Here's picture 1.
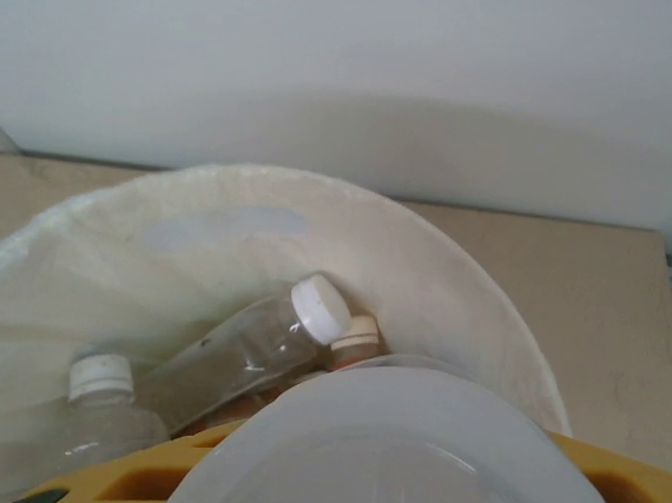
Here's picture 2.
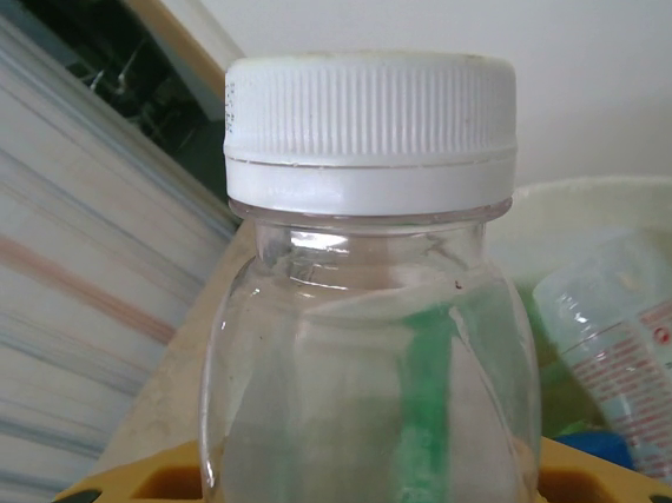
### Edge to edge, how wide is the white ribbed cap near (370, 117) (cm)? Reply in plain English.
The real width of the white ribbed cap near (370, 117) is roughly 2.0 centimeters.

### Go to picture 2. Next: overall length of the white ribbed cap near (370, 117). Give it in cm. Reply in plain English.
From one end to the other, the white ribbed cap near (370, 117) is roughly 4.3 centimeters.

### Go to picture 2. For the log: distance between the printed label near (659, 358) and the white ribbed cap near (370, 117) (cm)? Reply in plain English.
The 3D distance between the printed label near (659, 358) and the white ribbed cap near (370, 117) comes to 15.4 centimeters.

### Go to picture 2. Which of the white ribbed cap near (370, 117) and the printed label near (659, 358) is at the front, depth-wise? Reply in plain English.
Of the white ribbed cap near (370, 117) and the printed label near (659, 358), the camera is closer to the white ribbed cap.

